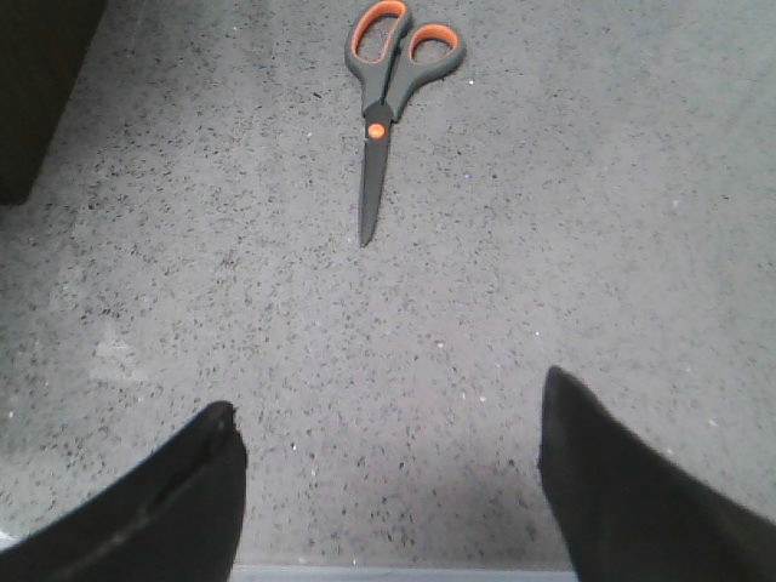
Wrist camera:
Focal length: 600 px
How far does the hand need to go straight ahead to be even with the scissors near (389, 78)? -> 12.4 in
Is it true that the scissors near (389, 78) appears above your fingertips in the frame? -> yes
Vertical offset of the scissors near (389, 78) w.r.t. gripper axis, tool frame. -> up: 2.2 in
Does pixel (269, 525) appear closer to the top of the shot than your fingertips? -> no
